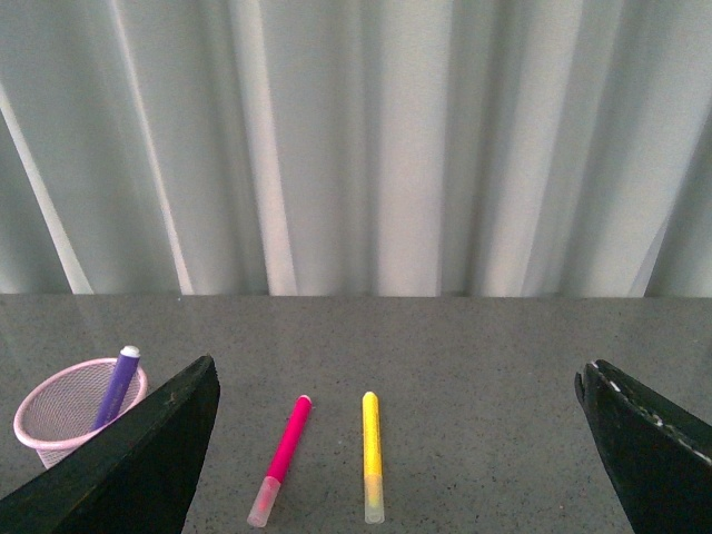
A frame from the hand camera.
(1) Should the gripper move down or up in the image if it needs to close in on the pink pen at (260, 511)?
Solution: Down.
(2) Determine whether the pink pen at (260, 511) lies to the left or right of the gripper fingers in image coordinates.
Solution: Left.
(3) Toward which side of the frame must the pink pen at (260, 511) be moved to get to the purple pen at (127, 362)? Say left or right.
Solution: Left.
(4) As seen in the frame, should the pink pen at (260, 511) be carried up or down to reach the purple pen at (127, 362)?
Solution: Up.
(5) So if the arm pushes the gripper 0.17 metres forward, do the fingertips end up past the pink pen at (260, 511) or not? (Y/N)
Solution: Y.
